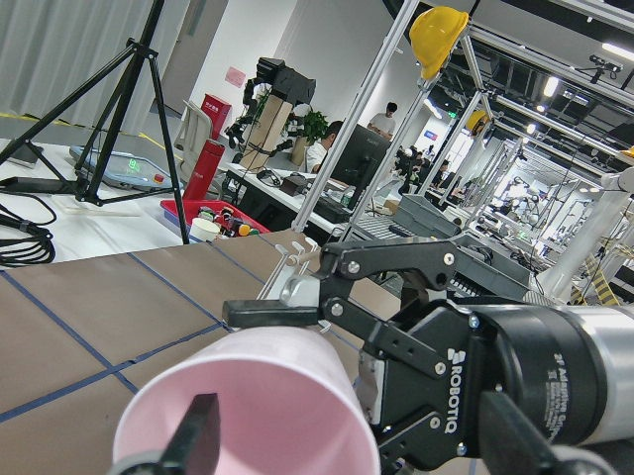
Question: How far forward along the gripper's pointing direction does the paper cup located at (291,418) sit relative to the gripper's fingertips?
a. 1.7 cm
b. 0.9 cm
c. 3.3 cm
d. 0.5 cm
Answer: c. 3.3 cm

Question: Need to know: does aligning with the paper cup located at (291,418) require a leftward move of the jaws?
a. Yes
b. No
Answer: a. Yes

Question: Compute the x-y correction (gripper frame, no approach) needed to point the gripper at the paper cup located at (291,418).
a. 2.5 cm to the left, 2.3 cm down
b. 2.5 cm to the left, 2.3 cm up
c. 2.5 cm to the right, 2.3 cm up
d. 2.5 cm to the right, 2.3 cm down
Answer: a. 2.5 cm to the left, 2.3 cm down

